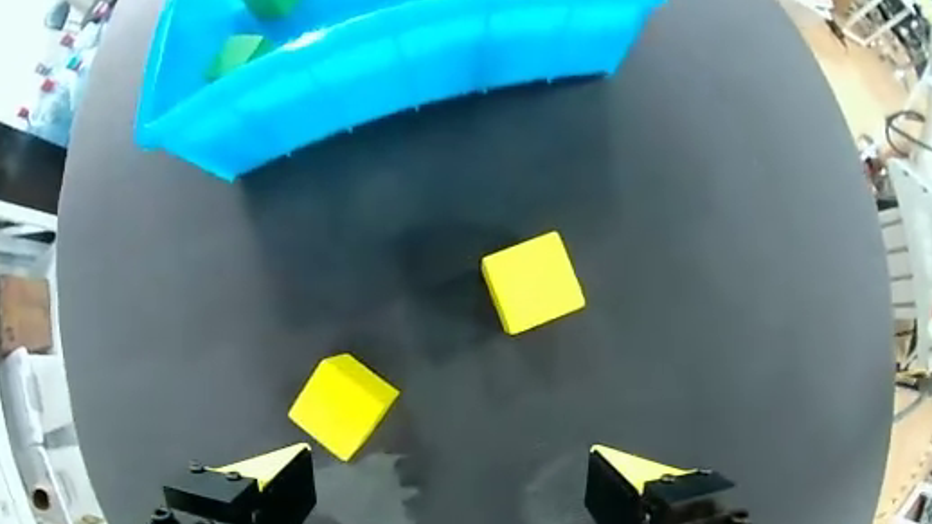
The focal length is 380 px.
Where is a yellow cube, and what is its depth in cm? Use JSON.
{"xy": [533, 287], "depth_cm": 13.5}
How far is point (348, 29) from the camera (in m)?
0.097
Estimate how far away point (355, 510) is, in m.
0.167
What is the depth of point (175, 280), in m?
0.178
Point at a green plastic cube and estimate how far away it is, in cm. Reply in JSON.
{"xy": [241, 49], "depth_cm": 14.1}
